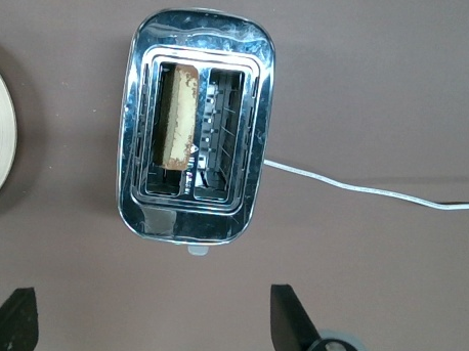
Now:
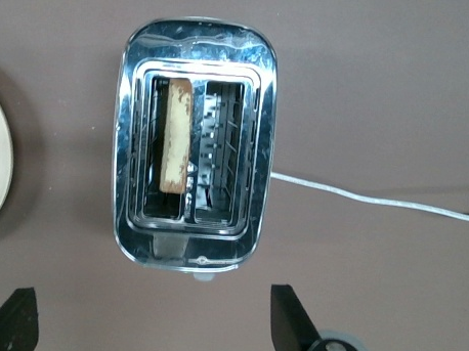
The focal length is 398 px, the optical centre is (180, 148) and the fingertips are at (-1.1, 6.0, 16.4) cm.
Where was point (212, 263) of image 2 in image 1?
[207, 238]
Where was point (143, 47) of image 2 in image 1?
[153, 35]
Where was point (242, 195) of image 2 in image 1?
[238, 175]
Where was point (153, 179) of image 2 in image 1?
[154, 160]
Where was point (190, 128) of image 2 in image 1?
[195, 110]
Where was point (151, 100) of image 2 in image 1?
[157, 84]
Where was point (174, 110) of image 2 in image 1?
[182, 92]
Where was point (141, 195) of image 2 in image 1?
[145, 173]
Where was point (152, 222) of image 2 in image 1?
[153, 198]
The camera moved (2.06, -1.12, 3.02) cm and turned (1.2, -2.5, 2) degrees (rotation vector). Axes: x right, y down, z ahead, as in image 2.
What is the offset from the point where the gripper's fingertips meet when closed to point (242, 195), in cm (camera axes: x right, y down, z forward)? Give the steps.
Match in image 1: (238, 175)
Lens distortion: small
Corrected for the turn = (238, 175) rotated by (-1.2, 2.5, -2) degrees = (257, 181)
Parallax in x = 257 - 242 = 15 px
Pixels from centre = 257 - 180 = 77 px
Depth = (focal length * move right - pixels from centre * move ahead) / parallax = (398 * 2.06 - 77 * 3.02) / 15 = (819.88 - 232.54) / 15 = 587.34 / 15 = 39.2 cm
Right of the camera = (x - centre x) * depth / focal length = (242 - 180) * 39.2 / 398 = 6.1 cm
Down from the camera = (y - centre y) * depth / focal length = (195 - 148) * 39.2 / 398 = 4.6 cm
Offset = (right, down, depth) - fingertips = (6.1, 4.6, 39.2) - (-1.1, 6.0, 16.4) = (7.2, -1.4, 22.8) cm
Would closing now pinch that exact spot? no
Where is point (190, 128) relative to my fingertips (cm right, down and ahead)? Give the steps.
Match in image 1: (195, 110)
Lens distortion: small
Corrected for the turn = (195, 110) rotated by (-1.2, 2.5, -2) degrees = (211, 118)
Parallax in x = 211 - 190 = 21 px
Pixels from centre = 211 - 180 = 31 px
Depth = (focal length * move right - pixels from centre * move ahead) / parallax = (398 * 2.06 - 31 * 3.02) / 21 = (819.88 - 93.62) / 21 = 726.26 / 21 = 34.6 cm
Right of the camera = (x - centre x) * depth / focal length = (190 - 180) * 34.6 / 398 = 0.9 cm
Down from the camera = (y - centre y) * depth / focal length = (128 - 148) * 34.6 / 398 = -1.7 cm
Offset = (right, down, depth) - fingertips = (0.9, -1.7, 34.6) - (-1.1, 6.0, 16.4) = (2.0, -7.7, 18.2) cm
Would closing now pinch that exact spot? no
